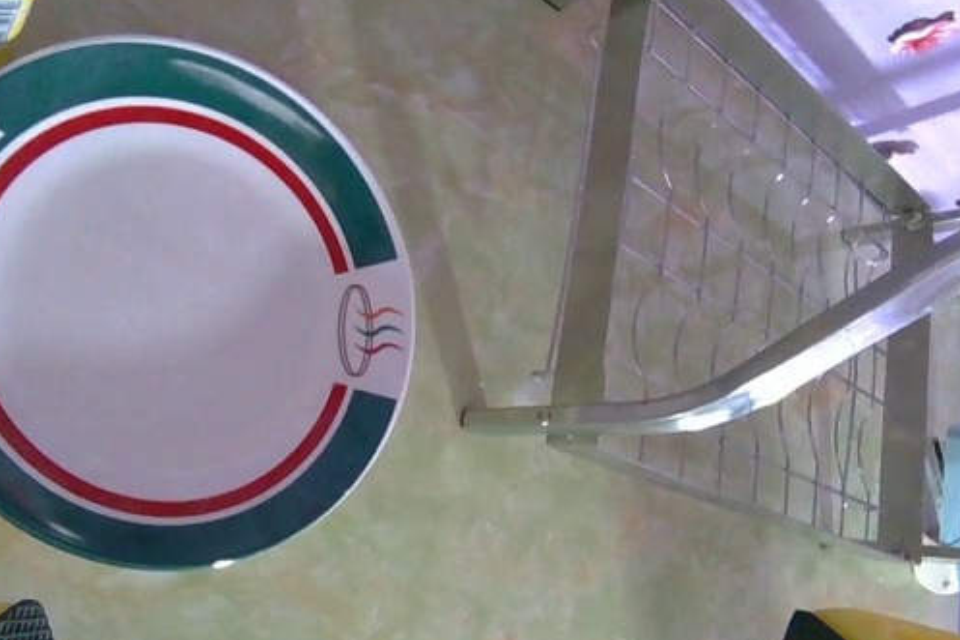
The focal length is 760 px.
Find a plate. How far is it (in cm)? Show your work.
Pixel: (149, 287)
Edge pixels: (148, 39), (148, 567)
Apparent size = 567 - 39 = 528 px
Real size ≈ 19.4 cm
Distance from the camera = focal length · real size / apparent size = 760 · 19.4 / 528 = 27.9 cm
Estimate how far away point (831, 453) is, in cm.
59.9
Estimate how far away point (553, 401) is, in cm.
36.5
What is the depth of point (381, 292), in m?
0.342
